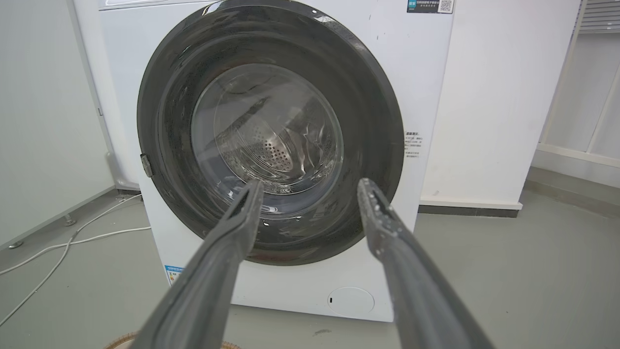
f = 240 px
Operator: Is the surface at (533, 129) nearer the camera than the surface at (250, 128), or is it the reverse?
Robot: the surface at (250, 128)
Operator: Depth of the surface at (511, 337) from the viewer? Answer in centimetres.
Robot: 60.8 centimeters
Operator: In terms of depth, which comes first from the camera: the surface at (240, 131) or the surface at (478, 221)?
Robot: the surface at (240, 131)
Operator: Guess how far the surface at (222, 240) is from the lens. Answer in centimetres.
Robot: 7.6 centimeters
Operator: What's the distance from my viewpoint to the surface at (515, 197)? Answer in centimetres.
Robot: 103.7 centimeters
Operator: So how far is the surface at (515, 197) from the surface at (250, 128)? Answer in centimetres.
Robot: 116.6 centimeters
